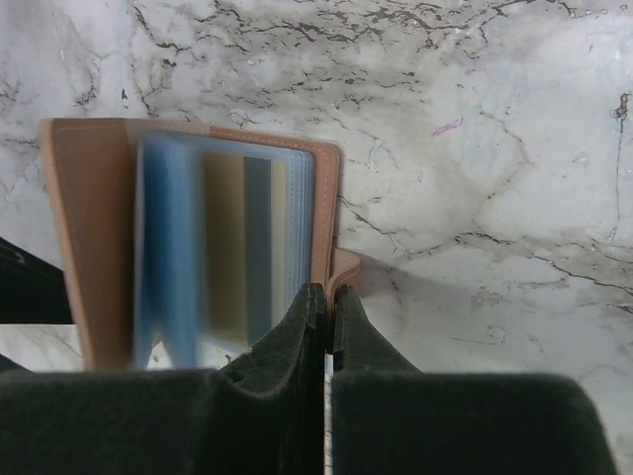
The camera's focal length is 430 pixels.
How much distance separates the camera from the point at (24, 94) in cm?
22.7 centimetres
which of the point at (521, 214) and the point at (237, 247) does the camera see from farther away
the point at (237, 247)
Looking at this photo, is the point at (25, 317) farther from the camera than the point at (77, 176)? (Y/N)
Y
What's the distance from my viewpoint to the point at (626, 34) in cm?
11.1 centimetres
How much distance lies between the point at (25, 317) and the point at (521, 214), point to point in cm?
17.6 centimetres
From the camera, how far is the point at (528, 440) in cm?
2.9 centimetres
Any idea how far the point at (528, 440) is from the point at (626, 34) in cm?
12.9 centimetres
